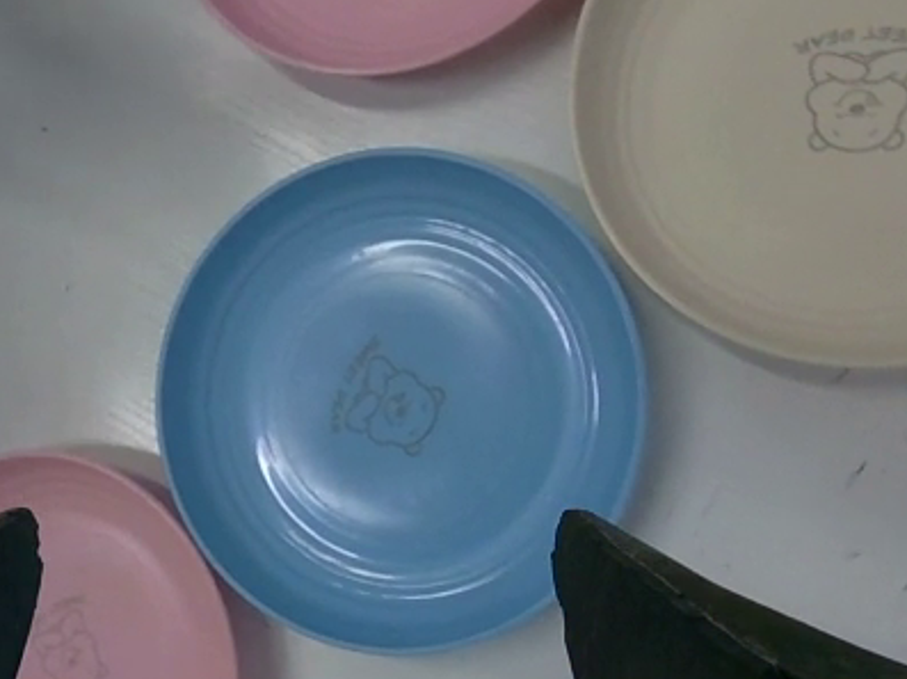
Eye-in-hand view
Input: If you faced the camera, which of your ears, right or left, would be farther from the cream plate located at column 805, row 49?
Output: right
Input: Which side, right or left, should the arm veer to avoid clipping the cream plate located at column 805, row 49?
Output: left
